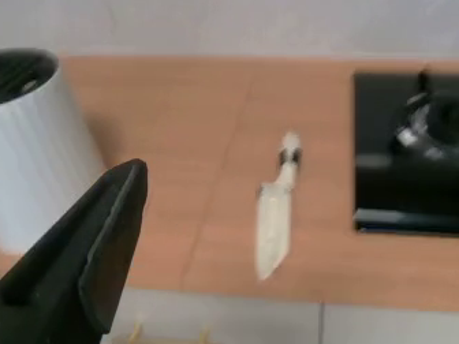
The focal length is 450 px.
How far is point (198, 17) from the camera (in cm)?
89.5
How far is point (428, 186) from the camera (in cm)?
59.7
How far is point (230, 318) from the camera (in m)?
0.47
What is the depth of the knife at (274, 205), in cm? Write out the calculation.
Actual span ~ 4.4 cm
Endpoints: (257, 203), (291, 207)
Span in the image = sqrt((291 - 257)**2 + (207 - 203)**2) = 34 px
Depth = focal length * actual span / span in the image = 450 * 4.4 / 34 = 58.2 cm
